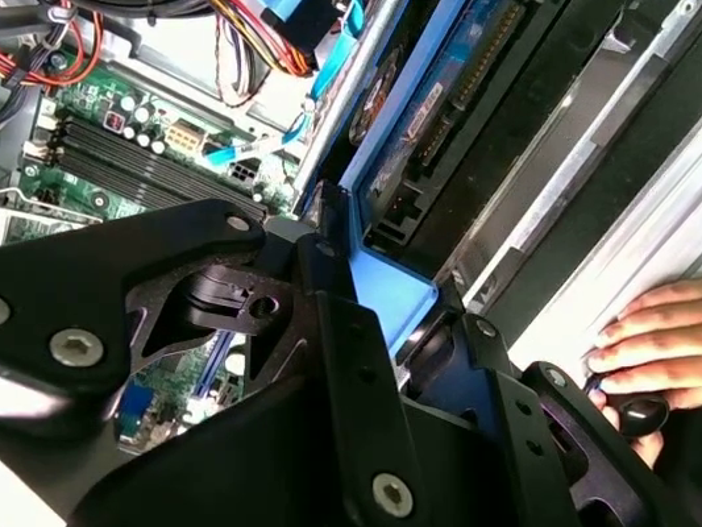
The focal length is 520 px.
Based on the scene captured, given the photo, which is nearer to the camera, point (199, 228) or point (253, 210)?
point (199, 228)

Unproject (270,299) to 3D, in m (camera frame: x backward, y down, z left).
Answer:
(-0.109, 0.008, 0.017)

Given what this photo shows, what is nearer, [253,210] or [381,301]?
[381,301]

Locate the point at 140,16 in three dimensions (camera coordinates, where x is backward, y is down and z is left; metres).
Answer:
(-0.252, -0.119, 0.101)

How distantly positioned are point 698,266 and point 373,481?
0.422 metres

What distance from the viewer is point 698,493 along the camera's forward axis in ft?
1.591

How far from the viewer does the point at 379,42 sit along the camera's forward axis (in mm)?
181

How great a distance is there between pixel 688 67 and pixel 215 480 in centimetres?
18.0

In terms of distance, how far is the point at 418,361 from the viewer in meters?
0.132

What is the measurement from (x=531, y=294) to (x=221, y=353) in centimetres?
26.4

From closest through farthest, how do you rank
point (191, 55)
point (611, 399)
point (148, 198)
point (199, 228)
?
point (199, 228) → point (191, 55) → point (148, 198) → point (611, 399)

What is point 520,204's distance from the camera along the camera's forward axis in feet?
0.645

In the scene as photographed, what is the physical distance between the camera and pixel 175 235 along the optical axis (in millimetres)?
94

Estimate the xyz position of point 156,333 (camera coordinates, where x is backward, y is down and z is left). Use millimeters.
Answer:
(-97, 13, 37)

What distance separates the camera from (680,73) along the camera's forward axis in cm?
16.3

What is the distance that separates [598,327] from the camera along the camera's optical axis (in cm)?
42.0

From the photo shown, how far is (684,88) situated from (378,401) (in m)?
0.154

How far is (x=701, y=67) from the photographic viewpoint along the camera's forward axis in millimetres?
162

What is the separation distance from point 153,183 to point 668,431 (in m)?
0.503

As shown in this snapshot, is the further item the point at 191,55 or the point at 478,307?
the point at 191,55

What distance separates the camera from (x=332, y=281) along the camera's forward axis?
4.12 inches

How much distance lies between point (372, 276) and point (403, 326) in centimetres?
1.6

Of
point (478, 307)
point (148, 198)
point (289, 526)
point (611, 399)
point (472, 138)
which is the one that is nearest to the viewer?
point (289, 526)
